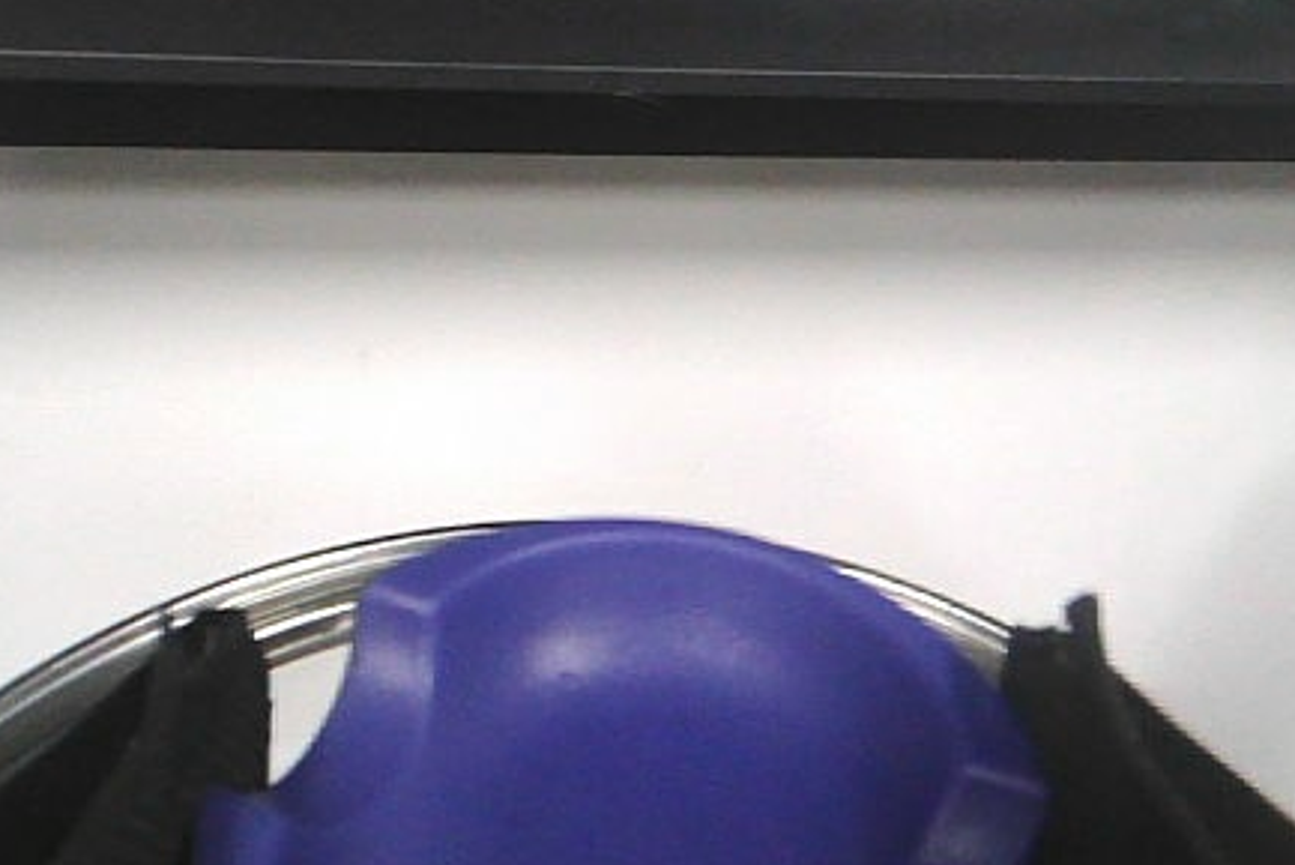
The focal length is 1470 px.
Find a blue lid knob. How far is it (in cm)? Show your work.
Pixel: (647, 803)
Endpoints: (213, 800), (1039, 800)
Span in the image = 1039 - 213 = 826 px
Actual span ~ 5.7 cm
Depth = focal length * actual span / span in the image = 1470 * 5.7 / 826 = 10.1 cm
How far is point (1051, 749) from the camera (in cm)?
10.5
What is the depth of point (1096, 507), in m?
0.488
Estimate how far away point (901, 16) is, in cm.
37.4
